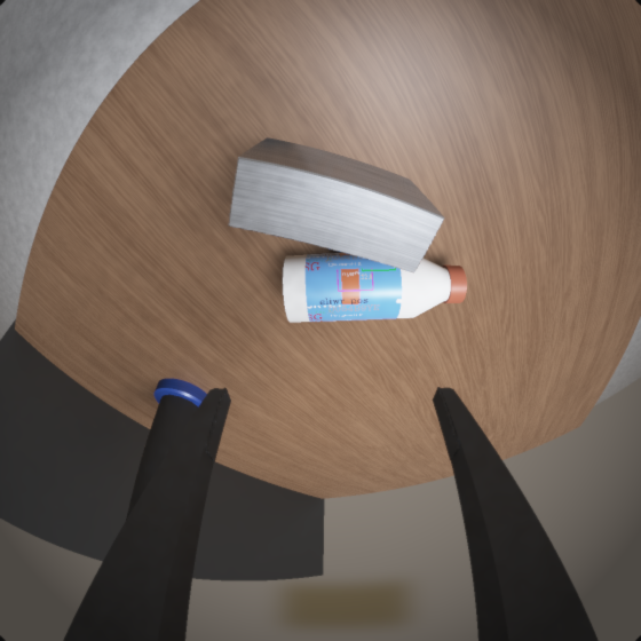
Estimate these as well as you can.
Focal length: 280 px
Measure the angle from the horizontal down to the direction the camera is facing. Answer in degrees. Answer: 46
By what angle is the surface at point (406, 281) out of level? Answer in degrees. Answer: 43
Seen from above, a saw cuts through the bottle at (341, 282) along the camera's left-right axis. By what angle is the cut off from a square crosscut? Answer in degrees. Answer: 85
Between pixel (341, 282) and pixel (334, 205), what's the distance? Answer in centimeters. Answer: 7
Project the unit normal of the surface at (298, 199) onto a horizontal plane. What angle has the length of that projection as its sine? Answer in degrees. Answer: 0
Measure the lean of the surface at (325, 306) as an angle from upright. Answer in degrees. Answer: 84
